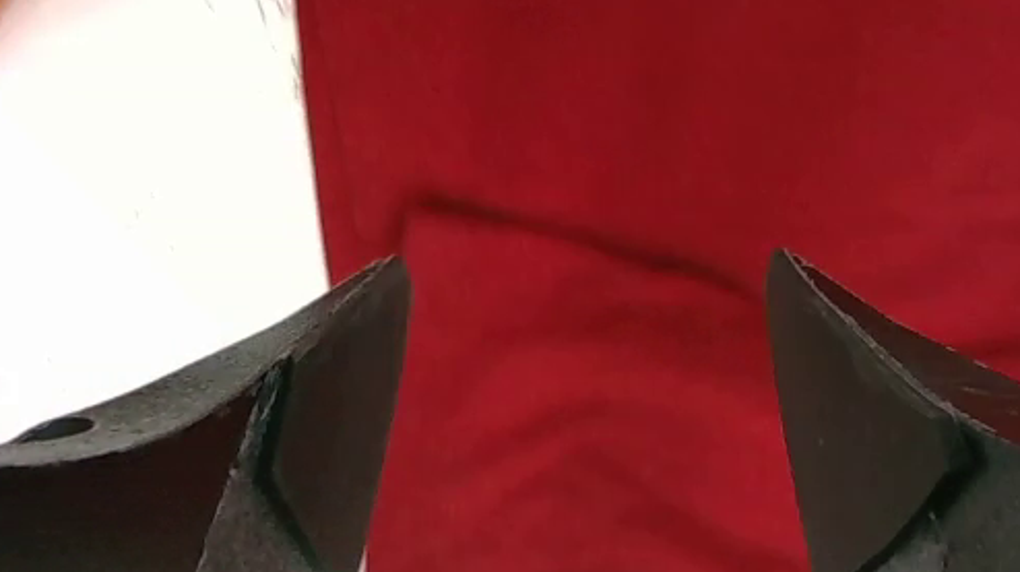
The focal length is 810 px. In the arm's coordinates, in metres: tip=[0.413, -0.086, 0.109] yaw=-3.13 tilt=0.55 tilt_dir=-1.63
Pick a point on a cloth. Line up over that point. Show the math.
Cloth: pixel (624, 54)
Spot straight below the gripper: (571, 131)
Gap right in the image ≈ 0.016 m
Gap up in the image ≈ 0.023 m
Image right, in the arm's axes = (cos(yaw), sin(yaw)) = (cos(-3.13), sin(-3.13)) = (-1.000, -0.012)
Image up, in the arm's axes = (-sin(yaw), cos(yaw)) = (0.012, -1.000)
Move = gap right · image right + gap up · image up = 0.016 · (-1.000, -0.012) + 0.023 · (0.012, -1.000) = (-0.016, -0.023) m
New position = tip + move = (0.413, -0.086) + (-0.016, -0.023) = (0.397, -0.109) m
Distance to move = √((-0.016)² + (-0.023)²) = 0.028 m
Lined up before moving (within 0.02 m)? 0.028 ≥ 0.02, so no
